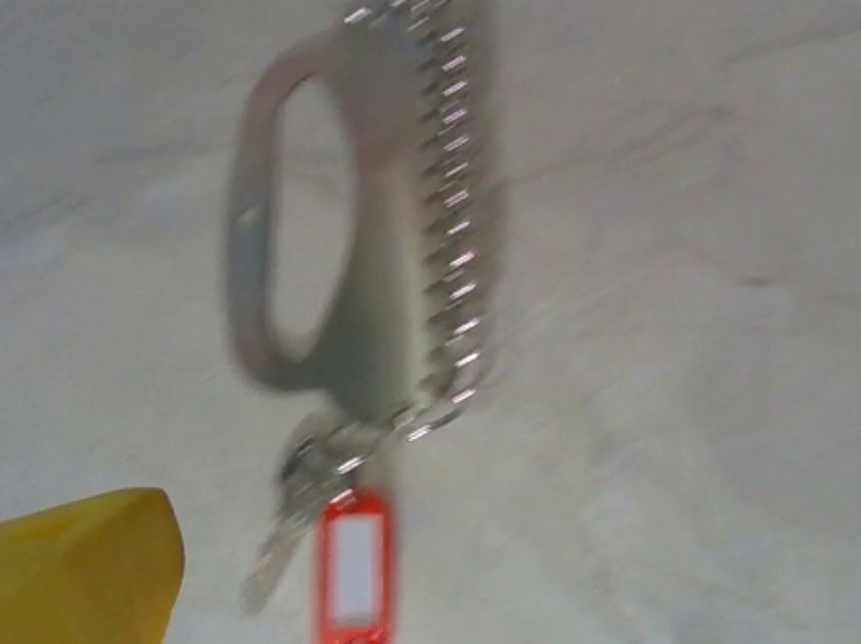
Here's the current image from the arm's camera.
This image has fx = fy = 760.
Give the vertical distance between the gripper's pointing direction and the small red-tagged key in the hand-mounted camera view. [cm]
11.8 cm down
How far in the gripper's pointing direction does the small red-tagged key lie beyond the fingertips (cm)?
7.4 cm
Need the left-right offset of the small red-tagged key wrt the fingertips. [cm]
5.5 cm left
